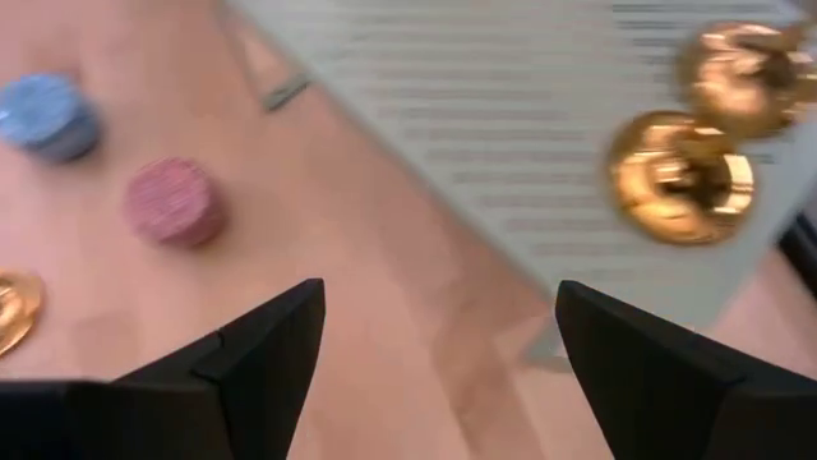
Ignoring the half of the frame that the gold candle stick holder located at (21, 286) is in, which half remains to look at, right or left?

Right

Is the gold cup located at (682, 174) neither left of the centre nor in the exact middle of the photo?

Yes

